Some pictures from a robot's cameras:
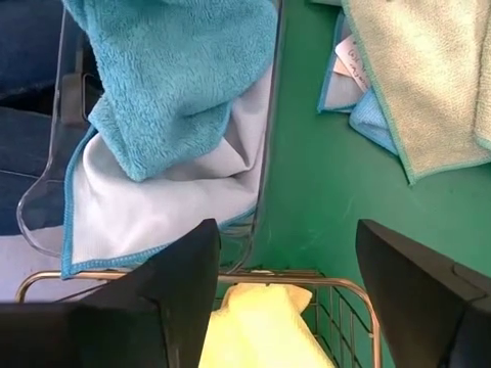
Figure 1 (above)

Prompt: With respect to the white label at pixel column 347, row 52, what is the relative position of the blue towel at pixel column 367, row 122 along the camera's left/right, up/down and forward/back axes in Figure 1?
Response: right 1.4 cm; down 6.1 cm; back 0.8 cm

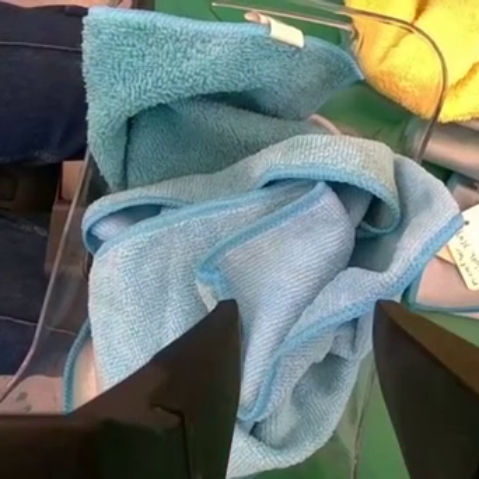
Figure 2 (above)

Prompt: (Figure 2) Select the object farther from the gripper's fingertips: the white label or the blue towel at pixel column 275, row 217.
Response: the white label

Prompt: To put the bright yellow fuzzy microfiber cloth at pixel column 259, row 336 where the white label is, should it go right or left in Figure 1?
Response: right

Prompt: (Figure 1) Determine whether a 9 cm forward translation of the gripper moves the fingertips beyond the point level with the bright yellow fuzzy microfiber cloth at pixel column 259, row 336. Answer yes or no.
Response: yes

